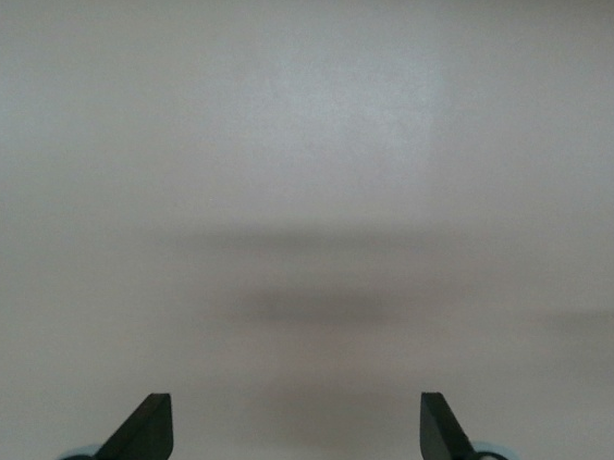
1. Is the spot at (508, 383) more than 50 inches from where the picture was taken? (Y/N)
N
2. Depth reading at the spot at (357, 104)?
19.4 inches from the camera.
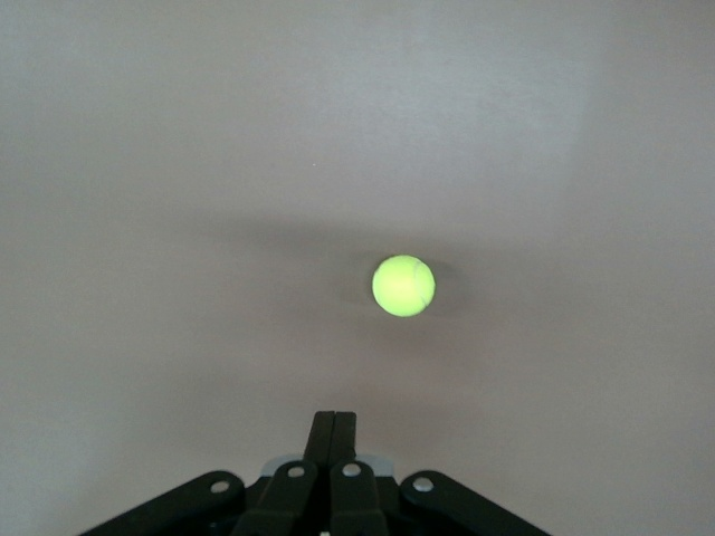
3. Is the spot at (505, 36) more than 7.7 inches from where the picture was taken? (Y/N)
Y
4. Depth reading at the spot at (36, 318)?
21.2 inches from the camera.
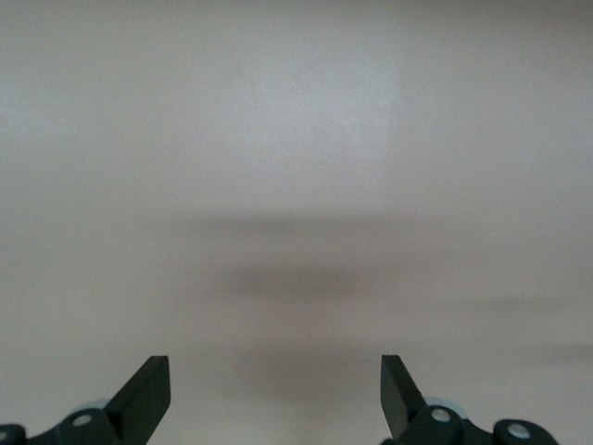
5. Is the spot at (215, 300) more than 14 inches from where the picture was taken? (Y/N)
Y
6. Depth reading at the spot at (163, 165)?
20.1 inches from the camera.
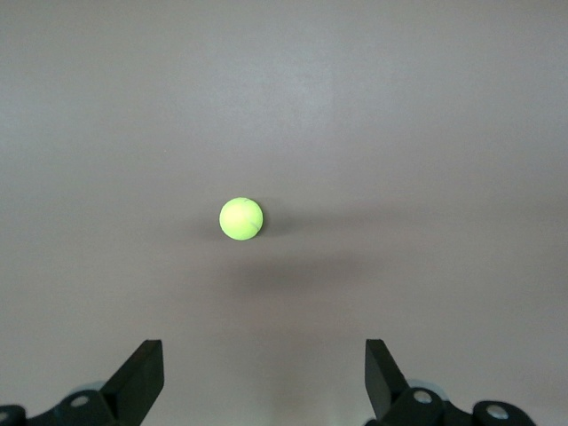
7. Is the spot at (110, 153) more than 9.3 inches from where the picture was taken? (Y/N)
Y
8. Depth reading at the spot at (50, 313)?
23.6 inches from the camera.
